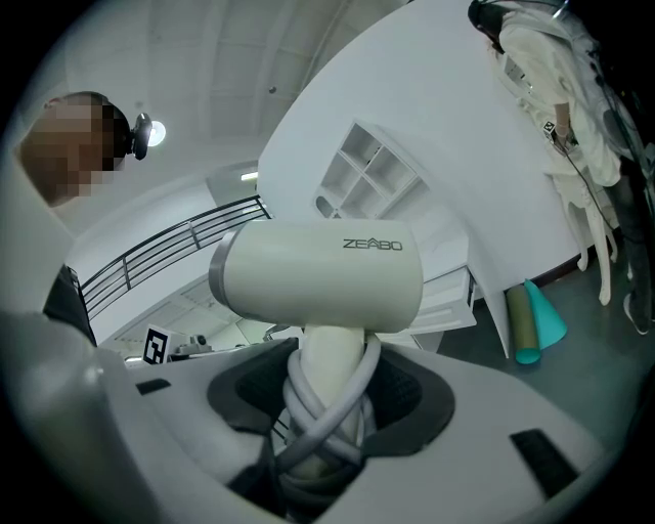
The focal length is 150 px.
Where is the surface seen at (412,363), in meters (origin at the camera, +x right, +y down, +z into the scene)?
(0.042, 0.051, 0.063)

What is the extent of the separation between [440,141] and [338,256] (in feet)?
4.488

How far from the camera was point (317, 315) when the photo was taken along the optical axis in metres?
0.085

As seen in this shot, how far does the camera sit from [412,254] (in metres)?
0.083

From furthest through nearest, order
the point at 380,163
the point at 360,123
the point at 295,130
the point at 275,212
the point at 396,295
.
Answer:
the point at 275,212 > the point at 295,130 > the point at 380,163 > the point at 360,123 > the point at 396,295

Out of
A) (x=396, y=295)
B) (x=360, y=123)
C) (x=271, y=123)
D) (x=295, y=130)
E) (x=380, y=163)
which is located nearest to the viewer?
(x=396, y=295)

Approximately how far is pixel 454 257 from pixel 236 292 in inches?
38.64

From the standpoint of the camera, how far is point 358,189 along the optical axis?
1.353m

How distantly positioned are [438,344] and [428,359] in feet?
5.203

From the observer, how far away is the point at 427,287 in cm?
84.8

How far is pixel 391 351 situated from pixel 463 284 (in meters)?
0.734

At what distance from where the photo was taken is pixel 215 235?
2.593 m

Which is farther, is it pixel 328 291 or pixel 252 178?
pixel 252 178

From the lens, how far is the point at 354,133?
3.386ft

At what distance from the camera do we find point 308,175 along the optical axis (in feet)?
6.105

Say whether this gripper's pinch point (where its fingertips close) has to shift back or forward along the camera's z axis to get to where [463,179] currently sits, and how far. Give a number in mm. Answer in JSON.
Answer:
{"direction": "forward", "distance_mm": 709}

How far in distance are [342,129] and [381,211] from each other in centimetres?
93.4

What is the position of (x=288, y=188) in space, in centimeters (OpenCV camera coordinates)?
(-65.2, -116.9, 230.3)

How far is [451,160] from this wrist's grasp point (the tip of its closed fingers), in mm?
1368

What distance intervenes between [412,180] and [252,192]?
397.8 centimetres

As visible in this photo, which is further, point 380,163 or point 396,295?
point 380,163

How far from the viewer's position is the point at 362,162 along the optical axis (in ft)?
3.927

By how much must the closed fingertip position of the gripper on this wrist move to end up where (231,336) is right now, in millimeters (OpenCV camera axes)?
(-3992, 3032, 5300)

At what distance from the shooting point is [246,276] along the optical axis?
0.085 m

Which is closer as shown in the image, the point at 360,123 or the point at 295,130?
the point at 360,123

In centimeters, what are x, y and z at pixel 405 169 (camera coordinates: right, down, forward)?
(62.4, -74.8, 106.8)

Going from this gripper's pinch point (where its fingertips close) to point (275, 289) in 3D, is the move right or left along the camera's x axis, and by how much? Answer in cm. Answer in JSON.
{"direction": "left", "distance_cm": 2.3}
